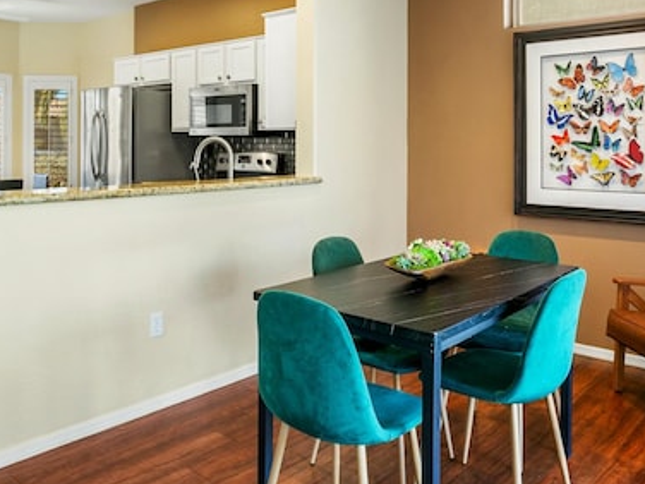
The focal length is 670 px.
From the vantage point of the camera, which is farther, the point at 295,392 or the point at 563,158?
the point at 563,158

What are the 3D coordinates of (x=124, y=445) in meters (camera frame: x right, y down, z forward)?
(-0.87, 0.88, 2.93)

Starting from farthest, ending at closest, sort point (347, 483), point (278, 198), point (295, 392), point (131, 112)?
point (131, 112), point (278, 198), point (347, 483), point (295, 392)

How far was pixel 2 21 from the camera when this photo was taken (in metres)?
7.31

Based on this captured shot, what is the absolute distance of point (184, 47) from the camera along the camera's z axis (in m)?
6.05

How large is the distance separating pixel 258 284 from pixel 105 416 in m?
1.10

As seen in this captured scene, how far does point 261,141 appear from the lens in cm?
548

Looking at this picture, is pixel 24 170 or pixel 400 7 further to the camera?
pixel 24 170

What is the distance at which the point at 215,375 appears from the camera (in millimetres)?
3616

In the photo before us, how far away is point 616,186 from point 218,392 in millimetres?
2578

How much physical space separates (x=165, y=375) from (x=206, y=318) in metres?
0.37

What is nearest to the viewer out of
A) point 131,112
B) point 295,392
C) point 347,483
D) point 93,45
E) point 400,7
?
point 295,392

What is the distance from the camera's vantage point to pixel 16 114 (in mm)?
7566

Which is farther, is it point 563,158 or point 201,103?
point 201,103

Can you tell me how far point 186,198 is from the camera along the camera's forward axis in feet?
10.8

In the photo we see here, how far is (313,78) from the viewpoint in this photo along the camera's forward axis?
397cm

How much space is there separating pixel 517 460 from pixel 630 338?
1509mm

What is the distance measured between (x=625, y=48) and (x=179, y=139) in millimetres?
3697

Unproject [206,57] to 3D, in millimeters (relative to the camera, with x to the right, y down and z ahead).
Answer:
(-967, -1539, 5416)

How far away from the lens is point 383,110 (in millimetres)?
4580

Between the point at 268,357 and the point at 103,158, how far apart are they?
4404mm

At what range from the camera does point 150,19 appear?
6.51m

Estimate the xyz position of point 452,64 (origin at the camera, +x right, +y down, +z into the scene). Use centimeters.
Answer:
(89, -123, 457)
